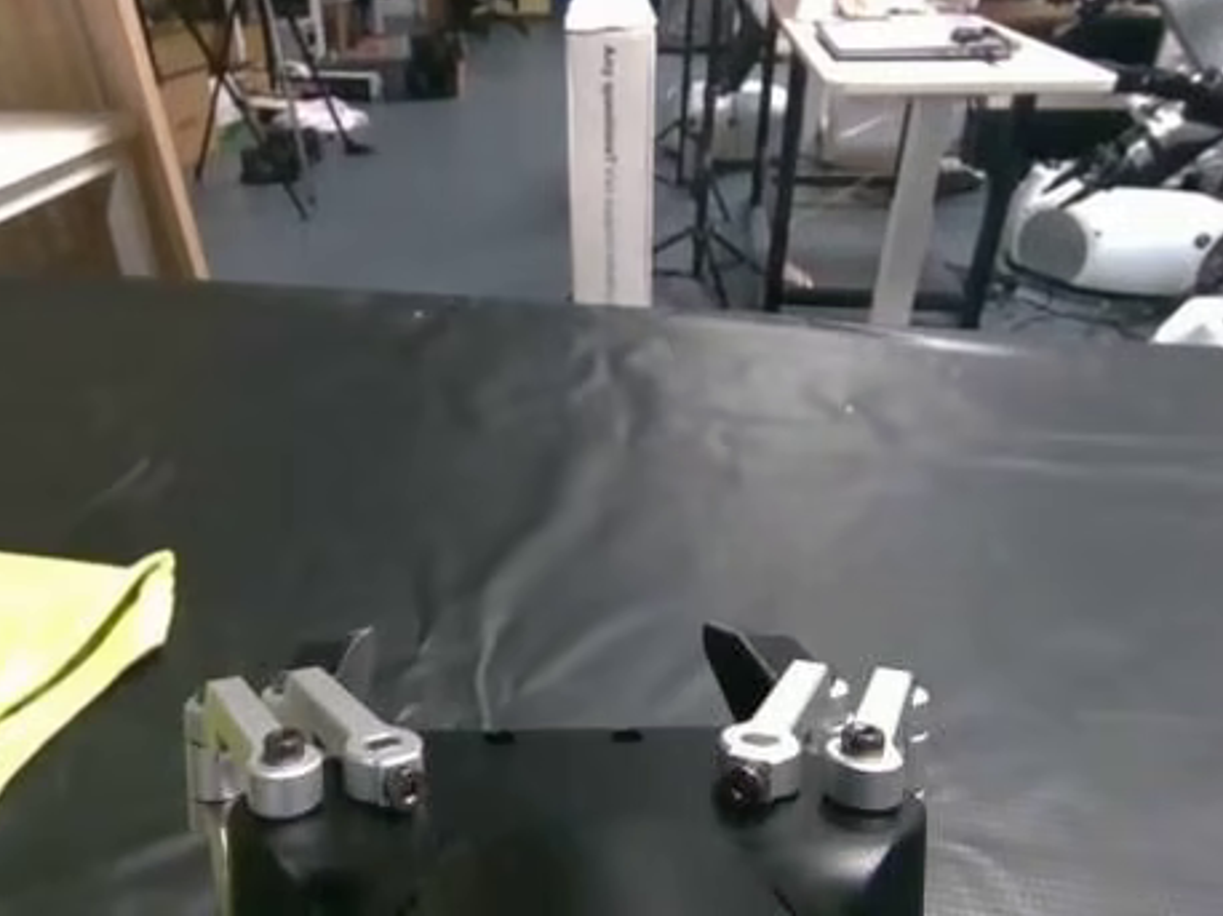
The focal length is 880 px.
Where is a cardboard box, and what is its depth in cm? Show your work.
Location: (612, 20)
Endpoints: (570, 141), (652, 141)
Apparent size = 652 − 570 = 82 px
Real size ≈ 10.9 cm
Distance from the camera = focal length × real size / apparent size = 880 × 10.9 / 82 = 117.0 cm
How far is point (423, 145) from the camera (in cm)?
412.8
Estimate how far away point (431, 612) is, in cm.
36.9
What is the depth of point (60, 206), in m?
1.30
